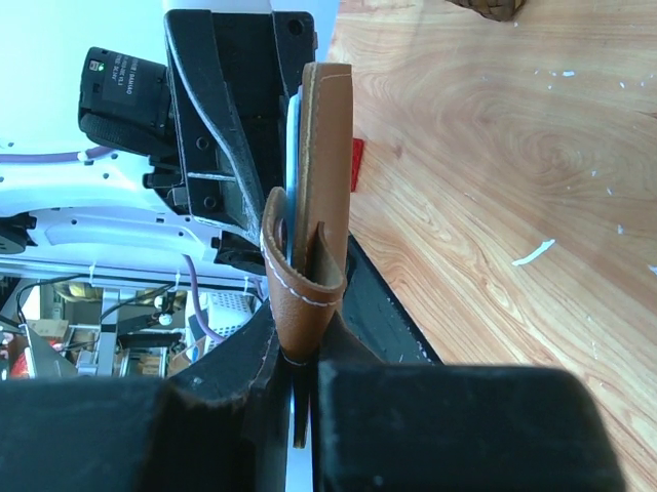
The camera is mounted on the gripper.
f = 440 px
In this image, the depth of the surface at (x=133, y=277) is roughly 85 centimeters.
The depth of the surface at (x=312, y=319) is 9 centimeters.
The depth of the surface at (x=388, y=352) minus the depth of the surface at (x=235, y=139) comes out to 23 centimeters.
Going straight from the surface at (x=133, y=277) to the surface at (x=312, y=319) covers 85 centimeters.
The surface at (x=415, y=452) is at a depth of 3 centimeters.
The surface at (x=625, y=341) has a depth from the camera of 21 centimeters.
